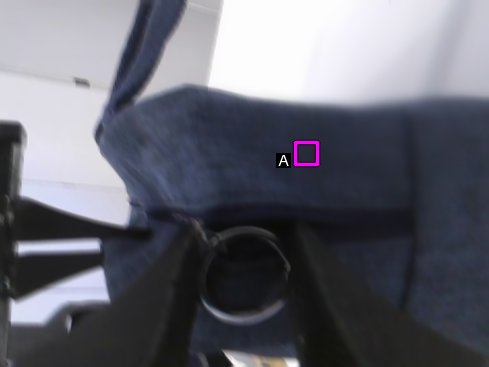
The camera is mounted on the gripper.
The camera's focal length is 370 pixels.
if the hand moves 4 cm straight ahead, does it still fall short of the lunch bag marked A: no
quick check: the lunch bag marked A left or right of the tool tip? right
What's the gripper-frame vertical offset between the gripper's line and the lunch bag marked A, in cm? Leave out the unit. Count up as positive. +2.4
